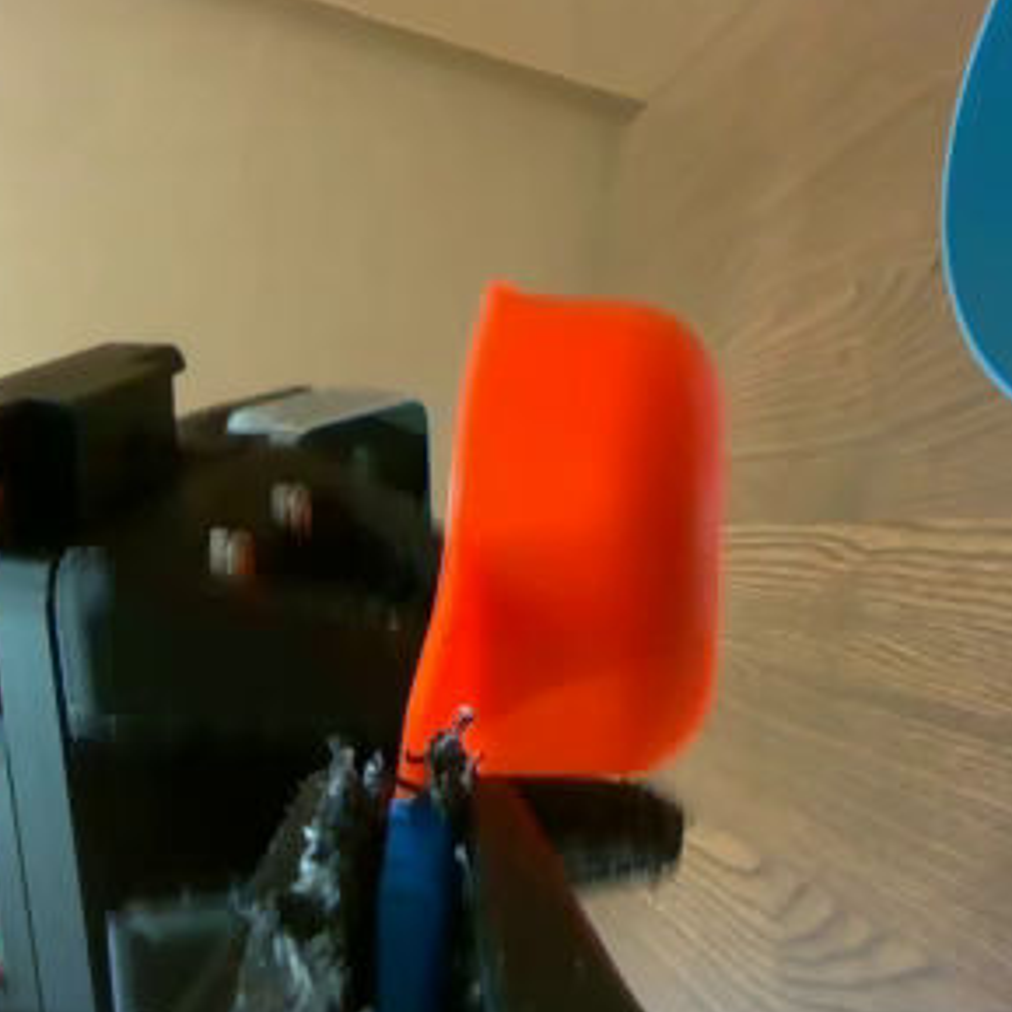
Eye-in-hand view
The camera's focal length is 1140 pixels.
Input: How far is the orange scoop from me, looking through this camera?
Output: It's 4.6 inches away.
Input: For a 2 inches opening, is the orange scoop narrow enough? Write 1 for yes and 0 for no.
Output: 1
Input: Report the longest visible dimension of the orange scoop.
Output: Approximately 2.0 inches.
